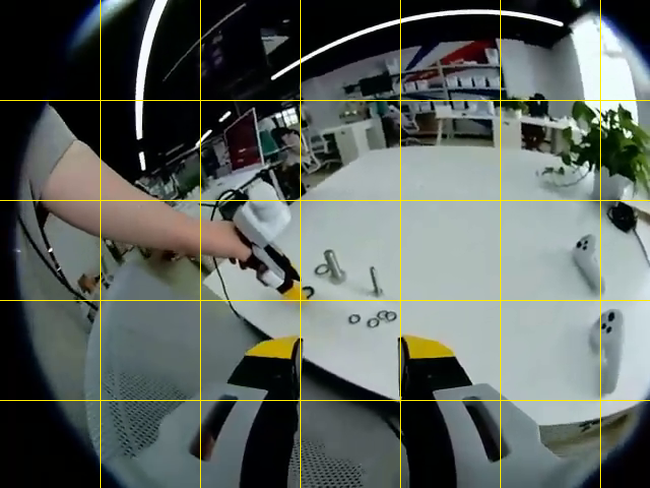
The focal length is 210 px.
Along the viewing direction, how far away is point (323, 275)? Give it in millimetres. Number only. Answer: 442
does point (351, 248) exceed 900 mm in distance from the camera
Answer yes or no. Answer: no
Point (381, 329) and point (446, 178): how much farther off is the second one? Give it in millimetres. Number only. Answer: 359
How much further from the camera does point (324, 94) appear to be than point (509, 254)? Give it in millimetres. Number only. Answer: 4543
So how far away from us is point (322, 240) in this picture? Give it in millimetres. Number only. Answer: 554
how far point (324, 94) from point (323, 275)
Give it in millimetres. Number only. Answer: 6118
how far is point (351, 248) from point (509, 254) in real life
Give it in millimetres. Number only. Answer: 343
